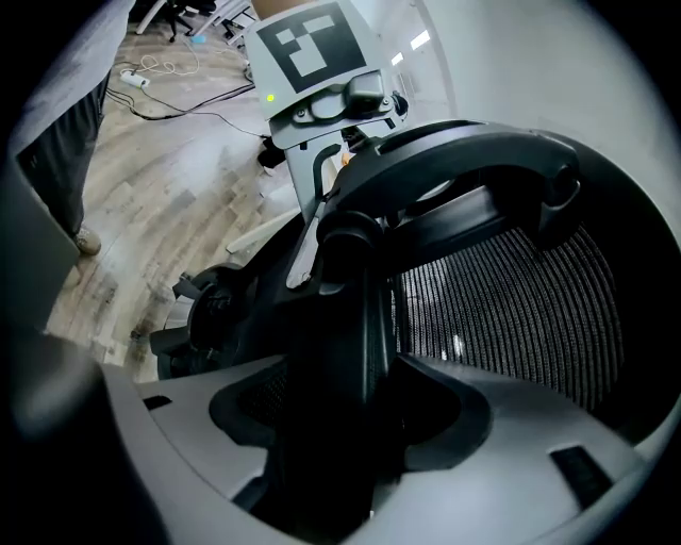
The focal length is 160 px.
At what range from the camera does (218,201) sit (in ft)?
3.848

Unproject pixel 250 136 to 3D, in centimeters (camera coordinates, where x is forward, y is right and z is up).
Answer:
(155.6, -118.7, 177.9)

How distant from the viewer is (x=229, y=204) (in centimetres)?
127.4

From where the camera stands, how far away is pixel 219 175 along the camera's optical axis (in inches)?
46.58

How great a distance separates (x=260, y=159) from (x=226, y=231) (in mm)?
1229

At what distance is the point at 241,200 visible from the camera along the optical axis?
140.3 centimetres

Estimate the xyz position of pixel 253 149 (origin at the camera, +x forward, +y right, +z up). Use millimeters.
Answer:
(1611, -1125, 1584)

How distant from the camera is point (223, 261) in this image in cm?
116.6

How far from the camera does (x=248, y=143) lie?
1528 millimetres

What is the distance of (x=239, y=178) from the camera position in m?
1.410

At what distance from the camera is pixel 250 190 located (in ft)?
5.038
